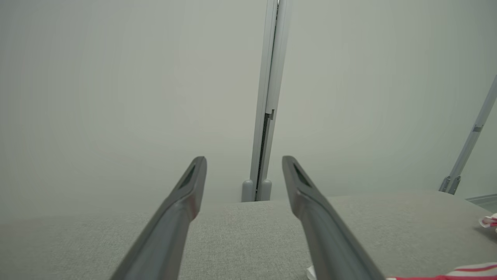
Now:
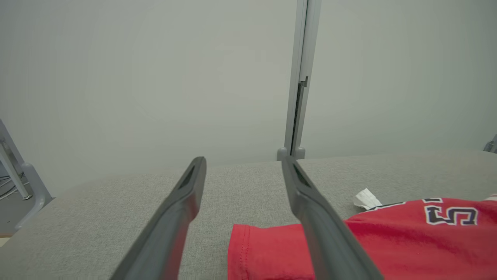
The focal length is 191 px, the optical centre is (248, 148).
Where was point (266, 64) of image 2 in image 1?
[231, 95]
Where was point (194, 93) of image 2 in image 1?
[150, 119]
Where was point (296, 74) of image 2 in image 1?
[262, 106]
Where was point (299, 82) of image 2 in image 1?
[266, 114]
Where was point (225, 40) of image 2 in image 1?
[187, 67]
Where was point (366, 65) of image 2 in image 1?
[331, 102]
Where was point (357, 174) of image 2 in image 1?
hidden
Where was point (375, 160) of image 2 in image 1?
[338, 206]
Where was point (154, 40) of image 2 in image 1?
[106, 60]
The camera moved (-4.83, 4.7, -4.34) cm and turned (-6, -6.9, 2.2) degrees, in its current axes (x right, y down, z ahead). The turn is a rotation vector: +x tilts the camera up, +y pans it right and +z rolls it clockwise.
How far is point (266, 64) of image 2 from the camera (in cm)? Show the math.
Match in image 1: (231, 95)
Lens distortion: small
With the camera's turn undone = (231, 95) rotated by (6, 6.9, -2.2) degrees = (251, 73)
Parallax in x = 251 - 266 = -15 px
Pixels from centre = 251 - 248 = 3 px
Depth = (focal length × move right - pixels from centre × move ahead) / parallax = (191 × (-4.83) - 3 × (-4.34)) / (-15) = (-922.53 - (-13.02)) / (-15) = -909.51 / (-15) = 60.6 cm
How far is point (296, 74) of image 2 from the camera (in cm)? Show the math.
Match in image 1: (262, 106)
Lens distortion: small
With the camera's turn undone = (262, 106) rotated by (6, 6.9, -2.2) degrees = (284, 83)
Parallax in x = 284 - 296 = -12 px
Pixels from centre = 284 - 248 = 36 px
Depth = (focal length × move right - pixels from centre × move ahead) / parallax = (191 × (-4.83) - 36 × (-4.34)) / (-12) = (-922.53 - (-156.24)) / (-12) = -766.29 / (-12) = 63.9 cm
